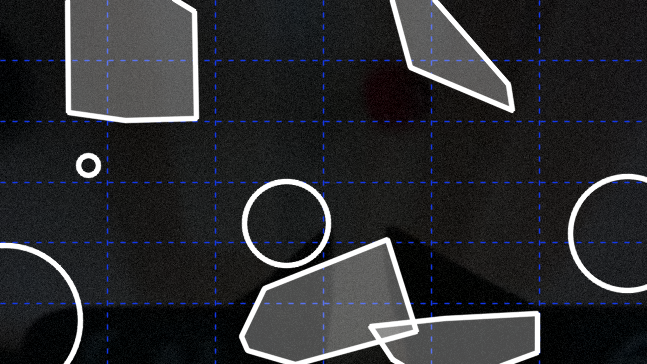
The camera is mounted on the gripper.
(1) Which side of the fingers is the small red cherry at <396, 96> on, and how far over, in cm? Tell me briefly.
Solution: About 1.5 centimetres right.
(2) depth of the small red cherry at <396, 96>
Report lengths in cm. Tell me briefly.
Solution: About 12.0 centimetres.
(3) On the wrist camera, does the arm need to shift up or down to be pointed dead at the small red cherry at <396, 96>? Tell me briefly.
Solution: Head up to aim at the small red cherry at <396, 96>.
